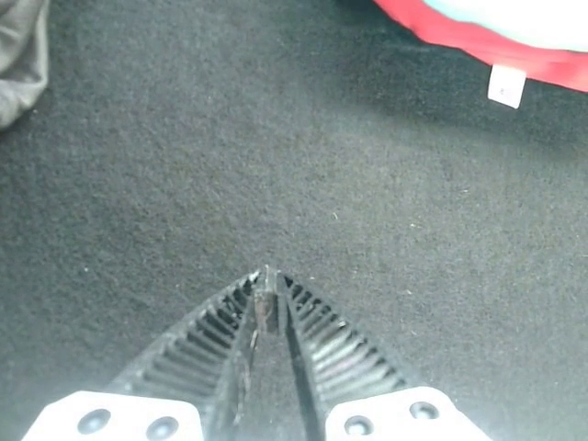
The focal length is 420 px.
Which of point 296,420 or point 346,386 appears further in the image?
point 296,420

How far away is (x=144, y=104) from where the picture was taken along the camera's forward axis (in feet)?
0.483

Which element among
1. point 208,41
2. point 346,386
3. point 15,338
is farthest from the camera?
point 208,41

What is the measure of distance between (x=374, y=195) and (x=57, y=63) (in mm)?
122

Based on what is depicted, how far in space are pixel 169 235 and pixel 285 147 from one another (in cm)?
5.3

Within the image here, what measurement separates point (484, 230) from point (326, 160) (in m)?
0.070

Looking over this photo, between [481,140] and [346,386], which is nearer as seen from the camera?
[346,386]

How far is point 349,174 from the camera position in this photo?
0.525 feet

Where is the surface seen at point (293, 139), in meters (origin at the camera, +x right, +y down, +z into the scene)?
(0.002, -0.028, 0.157)

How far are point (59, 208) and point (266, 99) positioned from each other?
0.081 metres

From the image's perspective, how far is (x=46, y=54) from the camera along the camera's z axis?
0.467ft

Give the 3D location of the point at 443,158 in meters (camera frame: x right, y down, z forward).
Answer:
(0.062, -0.023, 0.169)

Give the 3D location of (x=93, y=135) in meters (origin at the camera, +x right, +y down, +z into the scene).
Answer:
(-0.066, -0.027, 0.142)

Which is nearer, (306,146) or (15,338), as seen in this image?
(15,338)

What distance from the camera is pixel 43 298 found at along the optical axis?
13.2 cm

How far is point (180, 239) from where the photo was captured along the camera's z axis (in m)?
0.143

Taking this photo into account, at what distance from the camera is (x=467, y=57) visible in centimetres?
17.9

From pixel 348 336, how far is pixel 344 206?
2.68 inches

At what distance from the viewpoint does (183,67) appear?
0.500 ft

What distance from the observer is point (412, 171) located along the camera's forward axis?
166 mm

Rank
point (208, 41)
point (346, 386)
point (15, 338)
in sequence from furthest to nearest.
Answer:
point (208, 41), point (15, 338), point (346, 386)

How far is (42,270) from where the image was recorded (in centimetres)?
13.3
